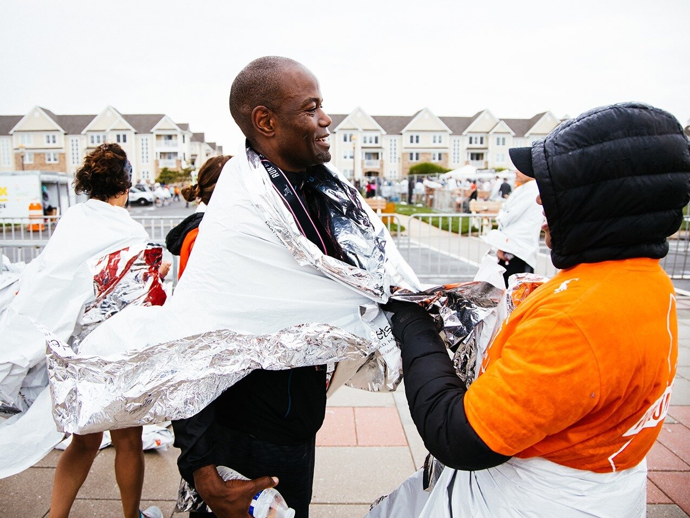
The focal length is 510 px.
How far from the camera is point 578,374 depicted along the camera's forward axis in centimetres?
101

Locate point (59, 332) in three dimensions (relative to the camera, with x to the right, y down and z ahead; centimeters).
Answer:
(-131, 34, 230)

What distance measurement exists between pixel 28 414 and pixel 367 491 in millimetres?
1773

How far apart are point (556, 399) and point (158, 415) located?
3.46ft

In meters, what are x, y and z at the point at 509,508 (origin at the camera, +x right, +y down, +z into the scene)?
(0.39, 0.60, 1.24)

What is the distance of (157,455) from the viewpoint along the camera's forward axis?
3200mm

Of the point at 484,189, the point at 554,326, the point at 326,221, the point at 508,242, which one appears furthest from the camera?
the point at 484,189

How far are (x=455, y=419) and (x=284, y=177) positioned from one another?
0.83 metres

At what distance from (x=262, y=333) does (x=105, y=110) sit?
250ft

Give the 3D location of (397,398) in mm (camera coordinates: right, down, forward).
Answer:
(418, 1114, 4109)

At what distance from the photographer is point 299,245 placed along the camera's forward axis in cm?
140

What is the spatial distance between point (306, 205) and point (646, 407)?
39.5 inches

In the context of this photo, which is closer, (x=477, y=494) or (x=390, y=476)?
(x=477, y=494)

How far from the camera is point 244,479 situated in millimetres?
1620

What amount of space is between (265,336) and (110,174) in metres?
1.62

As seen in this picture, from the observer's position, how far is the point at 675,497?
112 inches

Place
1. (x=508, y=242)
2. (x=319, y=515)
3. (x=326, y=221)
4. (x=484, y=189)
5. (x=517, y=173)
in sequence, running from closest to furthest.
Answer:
(x=326, y=221) < (x=319, y=515) < (x=508, y=242) < (x=517, y=173) < (x=484, y=189)

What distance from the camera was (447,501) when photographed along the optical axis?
4.54 ft

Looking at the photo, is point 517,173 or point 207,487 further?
point 517,173

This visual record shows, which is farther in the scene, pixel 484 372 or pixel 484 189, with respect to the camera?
pixel 484 189

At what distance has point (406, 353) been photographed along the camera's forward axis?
1.35 meters

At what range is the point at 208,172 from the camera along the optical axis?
2.99 meters

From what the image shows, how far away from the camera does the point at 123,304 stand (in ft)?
8.50
